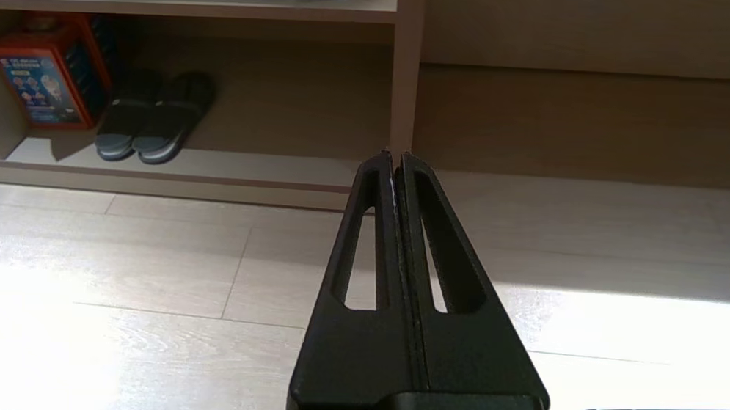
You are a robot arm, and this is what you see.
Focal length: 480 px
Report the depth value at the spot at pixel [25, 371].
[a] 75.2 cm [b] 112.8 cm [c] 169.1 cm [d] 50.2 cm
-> [a]
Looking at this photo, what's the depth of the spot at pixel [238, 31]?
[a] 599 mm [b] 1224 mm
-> [b]
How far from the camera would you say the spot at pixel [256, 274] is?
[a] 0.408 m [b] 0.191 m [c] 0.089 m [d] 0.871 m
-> [d]
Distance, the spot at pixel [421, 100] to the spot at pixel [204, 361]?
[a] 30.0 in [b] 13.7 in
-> [a]
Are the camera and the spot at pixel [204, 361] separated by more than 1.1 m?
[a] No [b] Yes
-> [a]
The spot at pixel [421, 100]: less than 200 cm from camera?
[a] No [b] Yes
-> [b]
